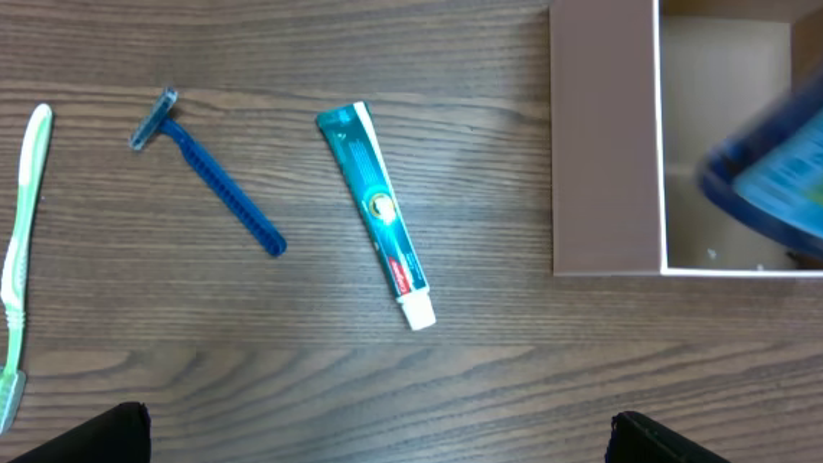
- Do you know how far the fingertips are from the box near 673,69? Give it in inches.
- 13.8 in
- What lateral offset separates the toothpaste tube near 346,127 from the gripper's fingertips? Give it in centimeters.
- 2.2 cm to the left
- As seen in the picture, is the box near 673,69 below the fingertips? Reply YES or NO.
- NO
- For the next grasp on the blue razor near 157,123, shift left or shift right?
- Left
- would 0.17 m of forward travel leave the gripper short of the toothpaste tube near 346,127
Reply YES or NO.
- YES
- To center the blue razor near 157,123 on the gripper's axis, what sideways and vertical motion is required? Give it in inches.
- 5.2 in to the left; 1.0 in up
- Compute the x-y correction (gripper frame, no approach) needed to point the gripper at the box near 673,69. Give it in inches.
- 8.0 in to the right; 1.9 in up
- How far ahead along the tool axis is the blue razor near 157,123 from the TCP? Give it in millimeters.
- 211 mm
